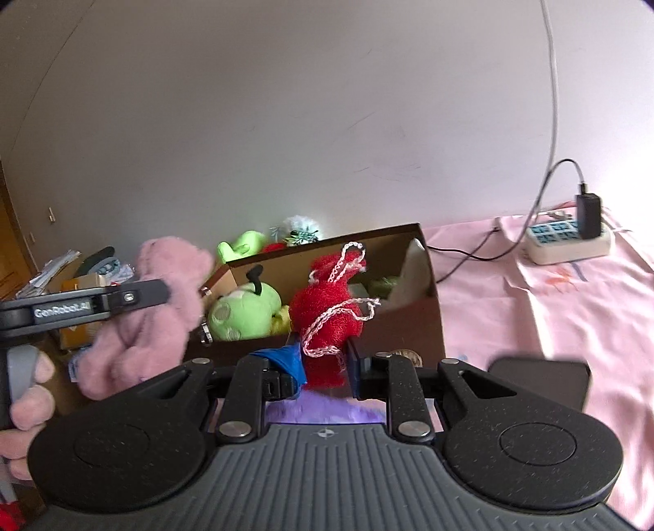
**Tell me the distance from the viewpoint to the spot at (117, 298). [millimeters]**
Around 146 millimeters.

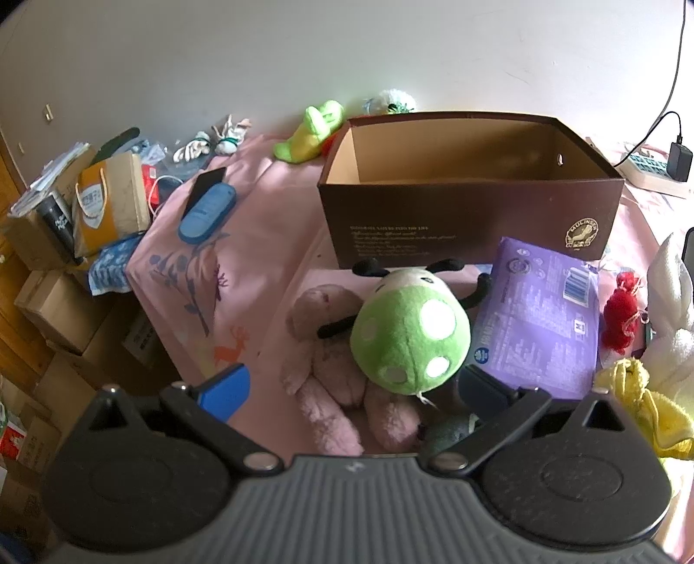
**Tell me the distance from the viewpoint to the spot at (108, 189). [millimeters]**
Around 514 millimeters.

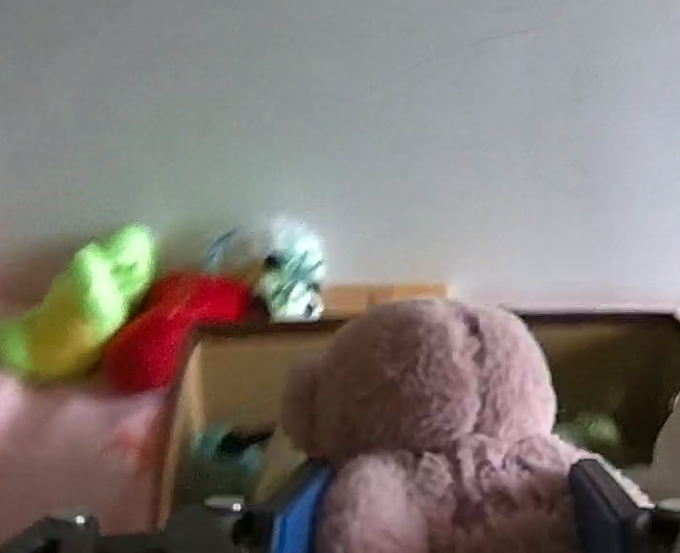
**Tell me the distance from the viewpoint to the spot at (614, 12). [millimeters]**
Around 603 millimeters.

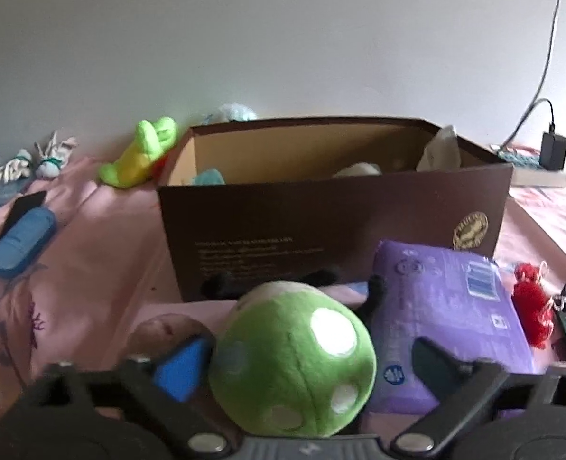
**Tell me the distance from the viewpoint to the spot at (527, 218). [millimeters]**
Around 393 millimeters.

